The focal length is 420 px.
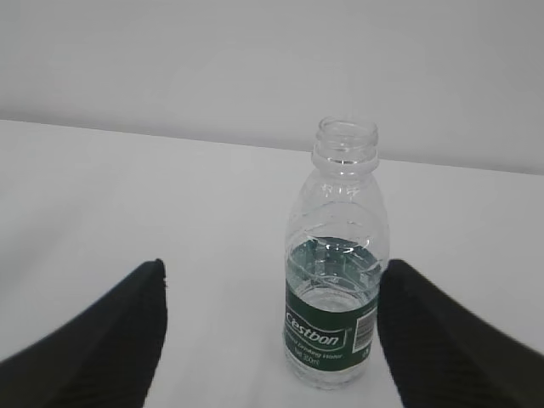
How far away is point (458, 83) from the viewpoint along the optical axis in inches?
18.35

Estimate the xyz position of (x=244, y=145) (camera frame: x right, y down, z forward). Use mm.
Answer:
(-41, -59, 577)

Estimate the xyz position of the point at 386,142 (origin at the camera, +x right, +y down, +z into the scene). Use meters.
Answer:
(0.142, -0.058, 0.527)

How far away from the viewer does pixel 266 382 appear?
0.890ft

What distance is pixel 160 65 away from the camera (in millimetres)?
538

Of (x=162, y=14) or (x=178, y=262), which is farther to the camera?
(x=162, y=14)

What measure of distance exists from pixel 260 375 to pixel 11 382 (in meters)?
0.232

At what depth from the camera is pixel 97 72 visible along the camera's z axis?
1.852 feet

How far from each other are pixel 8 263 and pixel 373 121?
0.412 meters

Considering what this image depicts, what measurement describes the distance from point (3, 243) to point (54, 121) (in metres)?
0.291

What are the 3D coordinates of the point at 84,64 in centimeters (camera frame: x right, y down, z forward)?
(-25.3, -16.6, 56.1)

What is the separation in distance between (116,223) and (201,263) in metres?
0.113

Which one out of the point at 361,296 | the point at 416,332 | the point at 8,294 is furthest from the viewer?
the point at 8,294

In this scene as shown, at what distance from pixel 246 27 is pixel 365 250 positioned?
0.356 m

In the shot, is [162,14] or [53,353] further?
[162,14]

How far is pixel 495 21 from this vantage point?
42.3 centimetres

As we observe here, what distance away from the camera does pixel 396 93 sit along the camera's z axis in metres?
0.488

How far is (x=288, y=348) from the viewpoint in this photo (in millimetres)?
262

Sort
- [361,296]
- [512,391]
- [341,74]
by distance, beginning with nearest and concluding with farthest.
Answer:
[512,391] → [361,296] → [341,74]

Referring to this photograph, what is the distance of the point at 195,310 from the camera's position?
323 millimetres

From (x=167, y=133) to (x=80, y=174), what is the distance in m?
0.139

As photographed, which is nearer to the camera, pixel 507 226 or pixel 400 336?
pixel 400 336

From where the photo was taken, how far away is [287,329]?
25.6 cm
